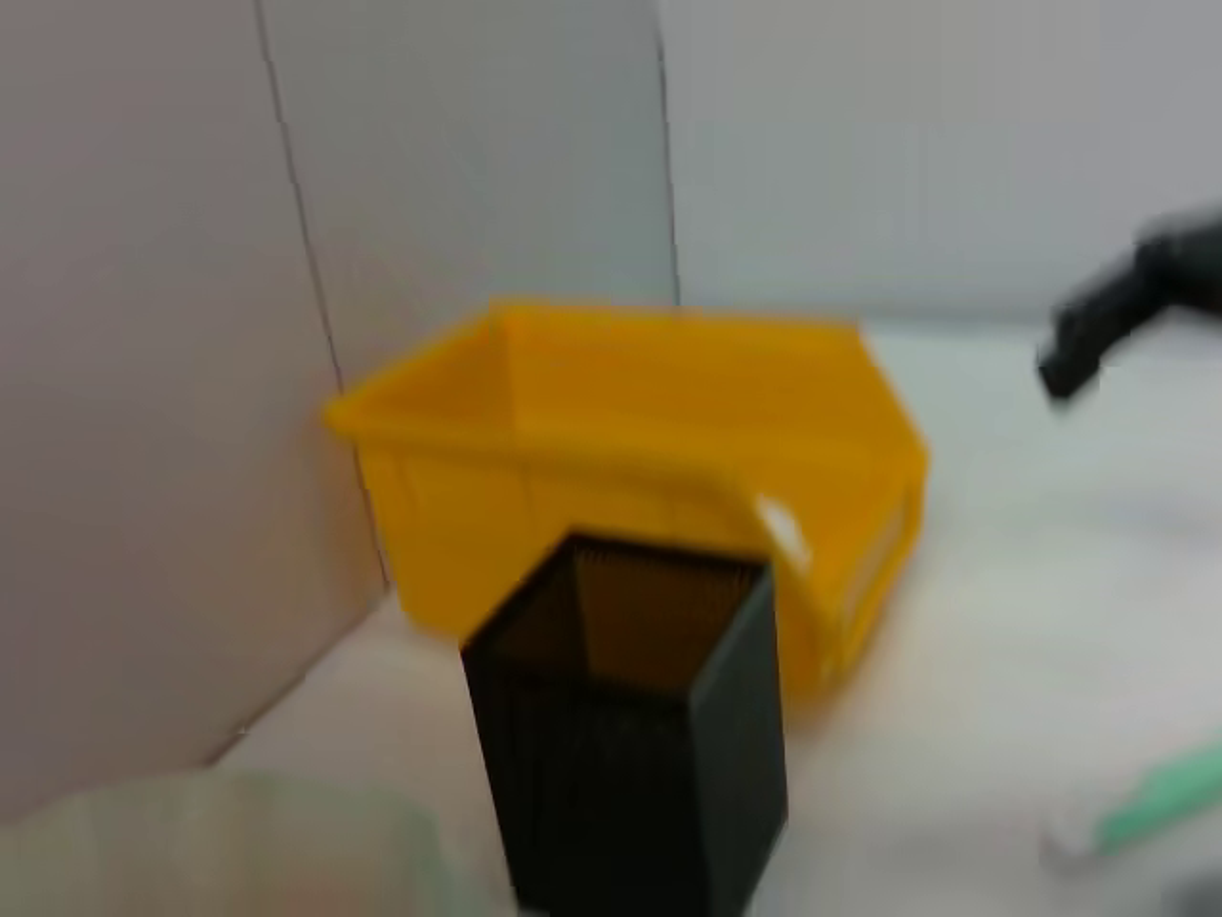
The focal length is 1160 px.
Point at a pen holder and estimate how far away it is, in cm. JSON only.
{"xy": [632, 744], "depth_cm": 31.9}
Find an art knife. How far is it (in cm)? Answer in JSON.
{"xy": [1146, 803], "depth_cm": 38.1}
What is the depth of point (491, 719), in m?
0.34
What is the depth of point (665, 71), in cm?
81.0
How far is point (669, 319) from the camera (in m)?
0.54
